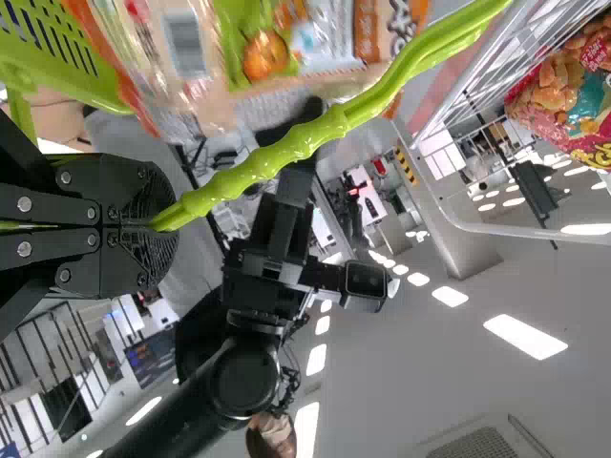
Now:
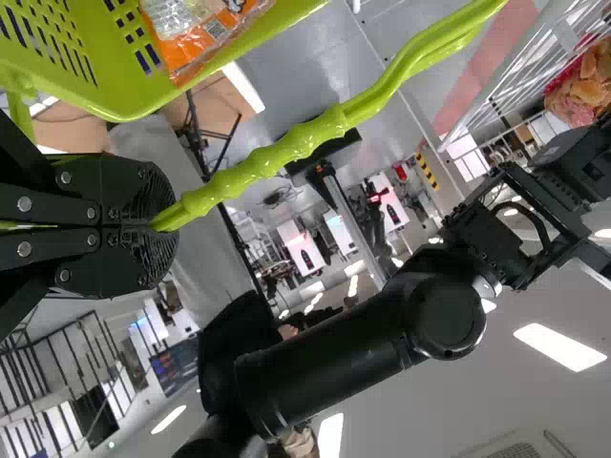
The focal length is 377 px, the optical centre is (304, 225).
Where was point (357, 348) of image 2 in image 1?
moved
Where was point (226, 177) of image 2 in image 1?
moved
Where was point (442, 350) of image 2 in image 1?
moved
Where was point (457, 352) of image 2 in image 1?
moved
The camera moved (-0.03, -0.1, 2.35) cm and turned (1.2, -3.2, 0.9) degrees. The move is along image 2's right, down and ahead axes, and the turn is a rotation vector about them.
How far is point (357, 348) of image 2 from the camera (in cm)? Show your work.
Same point in image 1: it moved, so can't triangulate
Depth ≈ 32.8 cm
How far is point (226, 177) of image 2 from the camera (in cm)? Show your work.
Same point in image 1: it moved, so can't triangulate
Depth ≈ 18.7 cm
